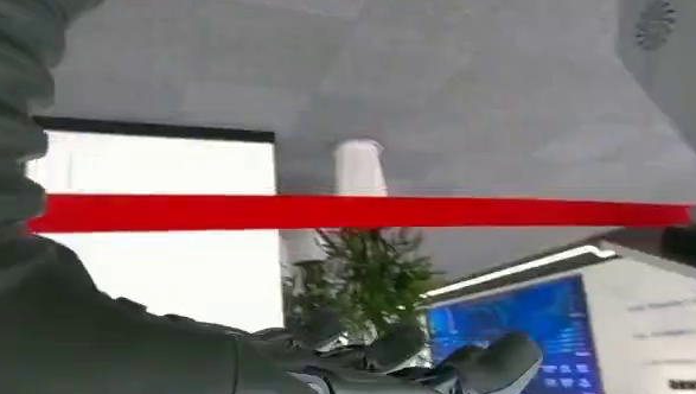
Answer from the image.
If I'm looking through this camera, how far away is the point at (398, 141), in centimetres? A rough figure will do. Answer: 270 cm.
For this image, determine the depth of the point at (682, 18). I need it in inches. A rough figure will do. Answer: 35 in.
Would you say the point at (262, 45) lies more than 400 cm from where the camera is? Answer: No.
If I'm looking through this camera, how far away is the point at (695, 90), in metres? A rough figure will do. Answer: 0.87 m.
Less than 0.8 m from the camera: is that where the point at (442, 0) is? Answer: No.
